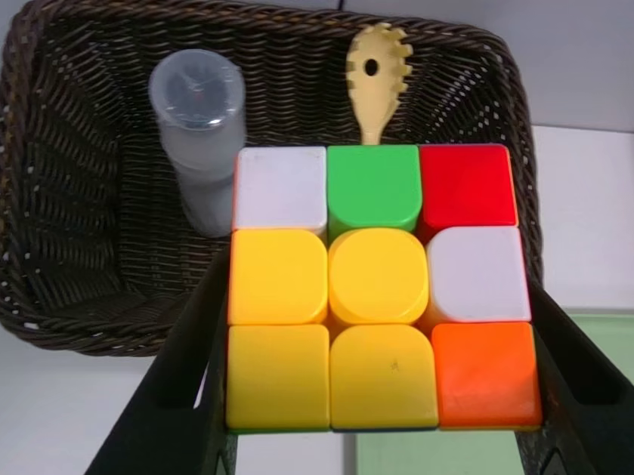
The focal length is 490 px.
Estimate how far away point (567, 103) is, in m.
0.393
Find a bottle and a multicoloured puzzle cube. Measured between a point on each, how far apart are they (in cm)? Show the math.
Bottle: pixel (198, 129), depth ≈ 20.4 cm
Multicoloured puzzle cube: pixel (377, 287), depth ≈ 9.9 cm
Gap in the image plane ≈ 9.0 cm
Depth gap = 20.4 - 9.9 = 10.5 cm
Total distance = √(gap in the image plane² + depth gap²) = √(9.0² + 10.5²) = 13.8 cm
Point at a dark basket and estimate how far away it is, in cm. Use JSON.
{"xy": [54, 226], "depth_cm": 27.9}
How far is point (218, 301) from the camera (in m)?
0.106
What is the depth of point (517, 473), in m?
0.352
